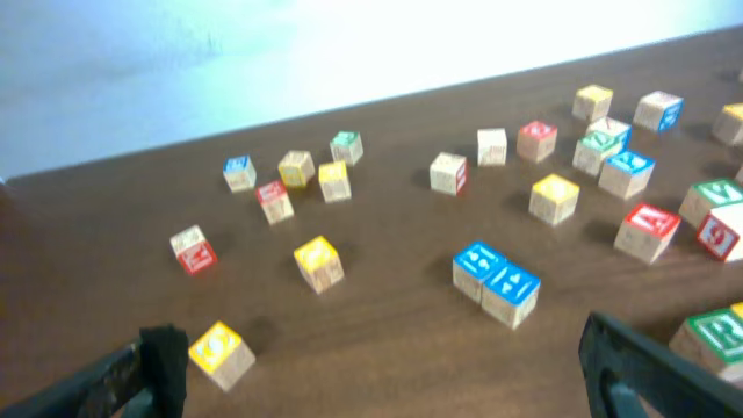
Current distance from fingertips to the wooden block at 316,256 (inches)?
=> approximately 9.4 inches
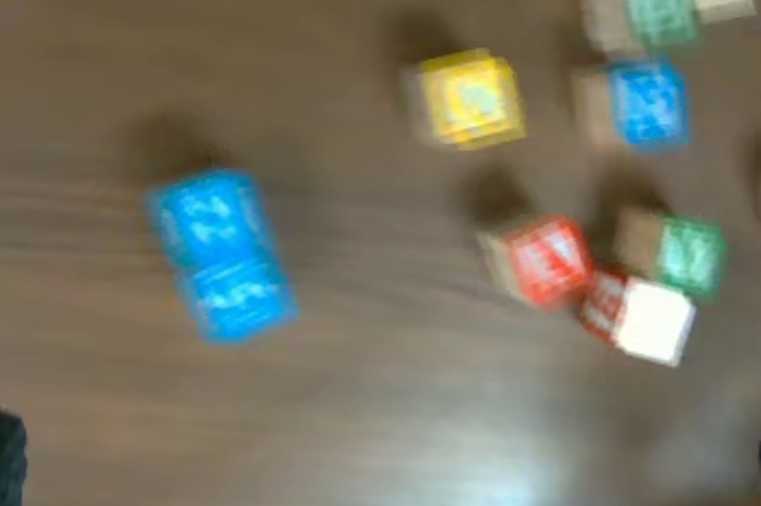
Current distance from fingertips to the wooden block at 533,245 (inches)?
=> approximately 8.4 inches
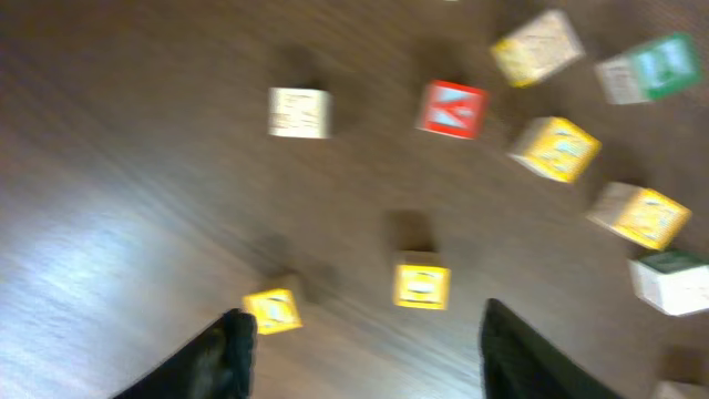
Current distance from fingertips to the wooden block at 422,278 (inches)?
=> approximately 6.1 inches
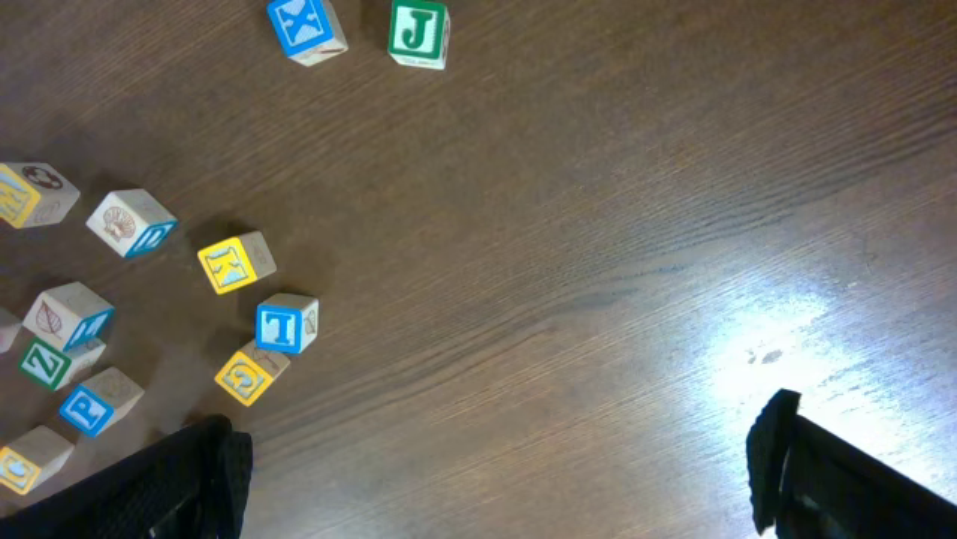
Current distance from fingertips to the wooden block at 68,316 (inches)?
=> approximately 13.9 inches
